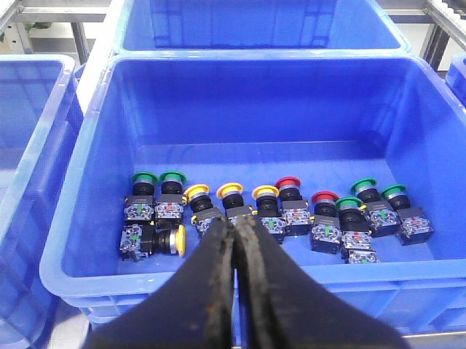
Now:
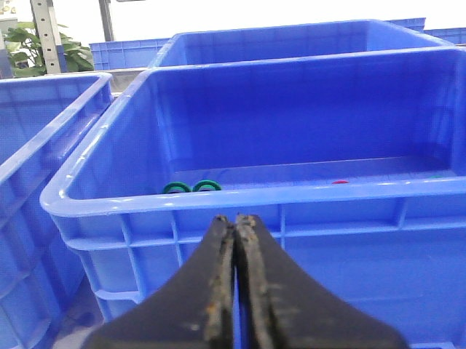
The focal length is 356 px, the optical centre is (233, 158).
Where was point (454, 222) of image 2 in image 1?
[358, 289]
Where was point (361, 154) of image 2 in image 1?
[312, 137]
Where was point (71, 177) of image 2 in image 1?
[62, 245]
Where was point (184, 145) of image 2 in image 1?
[150, 124]
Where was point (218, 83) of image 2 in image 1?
[184, 74]
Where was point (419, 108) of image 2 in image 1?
[368, 104]
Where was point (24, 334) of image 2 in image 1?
[28, 333]
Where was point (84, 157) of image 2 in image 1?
[68, 213]
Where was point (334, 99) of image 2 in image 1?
[294, 94]
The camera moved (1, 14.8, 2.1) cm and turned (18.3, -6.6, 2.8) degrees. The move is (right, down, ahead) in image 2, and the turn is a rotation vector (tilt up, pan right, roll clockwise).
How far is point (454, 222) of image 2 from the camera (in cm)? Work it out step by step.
In image 1: (358, 289)
Lens distortion: small
Without the rotation = (358, 289) rotated by (-18.3, 6.6, -2.8) degrees = (449, 445)
Disparity in y = 445 - 222 = 223 px
Pixels from centre = 445 - 158 = 287 px
Depth = (focal length * move down - pixels from centre * move ahead) / disparity = (356 * 14.8 - 287 * 2.1) / 223 = (5268.8 - 602.7) / 223 = 4666.1 / 223 = 20.9 cm
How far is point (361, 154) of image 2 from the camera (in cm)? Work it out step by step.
In image 1: (312, 137)
Lens distortion: small
Without the rotation = (312, 137) rotated by (-18.3, 6.6, -2.8) degrees = (362, 249)
Disparity in y = 249 - 154 = 95 px
Pixels from centre = 249 - 158 = 91 px
Depth = (focal length * move down - pixels from centre * move ahead) / disparity = (356 * 14.8 - 91 * 2.1) / 95 = (5268.8 - 191.1) / 95 = 5077.7 / 95 = 53.4 cm
